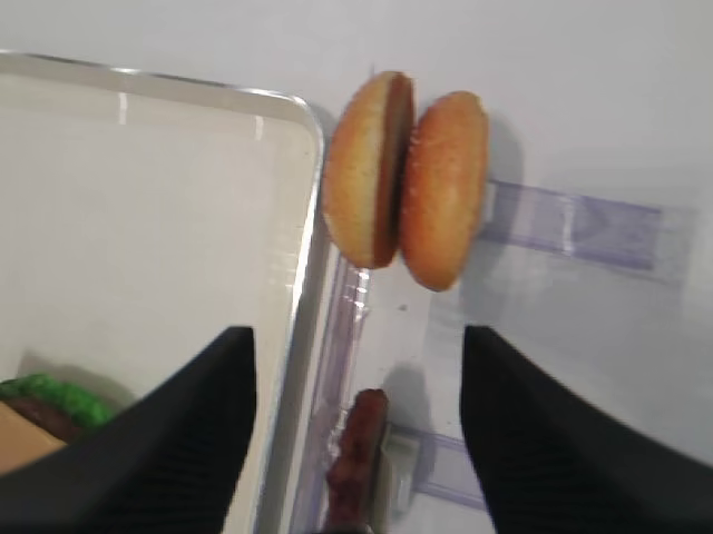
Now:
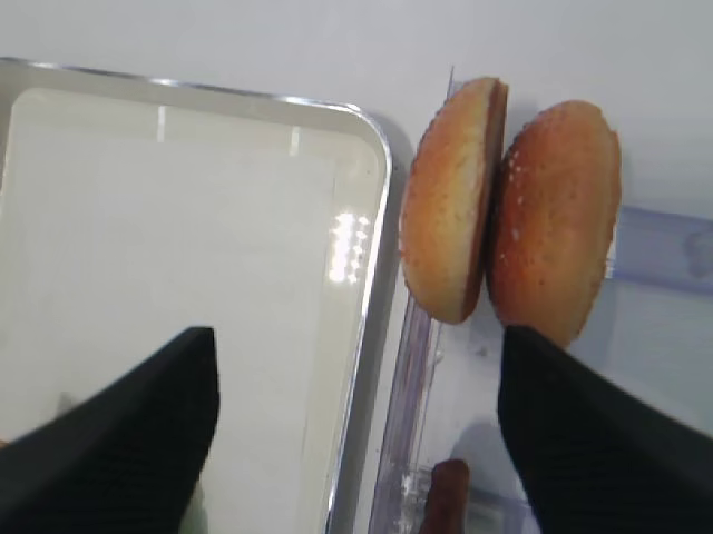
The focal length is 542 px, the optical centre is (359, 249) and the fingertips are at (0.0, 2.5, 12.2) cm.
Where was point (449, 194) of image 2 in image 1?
[357, 156]
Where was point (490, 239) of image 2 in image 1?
[398, 200]
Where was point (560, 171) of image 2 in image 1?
[443, 141]
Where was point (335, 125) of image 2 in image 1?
[279, 112]
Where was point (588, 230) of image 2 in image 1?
[464, 186]
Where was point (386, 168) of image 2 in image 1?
[319, 148]
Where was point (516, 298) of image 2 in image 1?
[414, 243]
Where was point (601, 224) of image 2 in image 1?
[472, 181]
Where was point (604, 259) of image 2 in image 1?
[476, 208]
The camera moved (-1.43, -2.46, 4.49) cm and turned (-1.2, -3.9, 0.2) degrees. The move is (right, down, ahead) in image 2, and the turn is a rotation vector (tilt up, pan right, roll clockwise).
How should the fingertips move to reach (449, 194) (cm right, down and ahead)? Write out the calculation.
Same point in image 1: (357, 156)
Lens distortion: small
Without the rotation = (357, 156) rotated by (1.2, 3.9, -0.2) degrees = (394, 144)
Shift in x = 394 - 449 = -55 px
Pixels from centre = 394 - 359 = 35 px
Depth = (focal length * move right - pixels from centre * move ahead) / shift = (542 * (-1.43) - 35 * 4.49) / (-55) = (-775.06 - 157.15) / (-55) = -932.21 / (-55) = 16.9 cm
Right of the camera = (x - centre x) * depth / focal length = (449 - 359) * 16.9 / 542 = 2.8 cm
Down from the camera = (y - centre y) * depth / focal length = (194 - 249) * 16.9 / 542 = -1.7 cm
From the fingertips = (right, down, depth) - fingertips = (2.8, -1.7, 16.9) - (0.0, 2.5, 12.2) = (2.8, -4.2, 4.7) cm
Would closing now pinch that exact spot? no
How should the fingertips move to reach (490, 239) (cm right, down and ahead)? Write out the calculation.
Same point in image 1: (398, 200)
Lens distortion: small
Without the rotation = (398, 200) rotated by (1.2, 3.9, -0.2) degrees = (435, 188)
Shift in x = 435 - 490 = -55 px
Pixels from centre = 435 - 359 = 76 px
Depth = (focal length * move right - pixels from centre * move ahead) / shift = (542 * (-1.43) - 76 * 4.49) / (-55) = (-775.06 - 341.24) / (-55) = -1116.3 / (-55) = 20.3 cm
Right of the camera = (x - centre x) * depth / focal length = (490 - 359) * 20.3 / 542 = 4.9 cm
Down from the camera = (y - centre y) * depth / focal length = (239 - 249) * 20.3 / 542 = -0.4 cm
From the fingertips = (right, down, depth) - fingertips = (4.9, -0.4, 20.3) - (0.0, 2.5, 12.2) = (4.9, -2.9, 8.1) cm
Would closing now pinch that exact spot? no
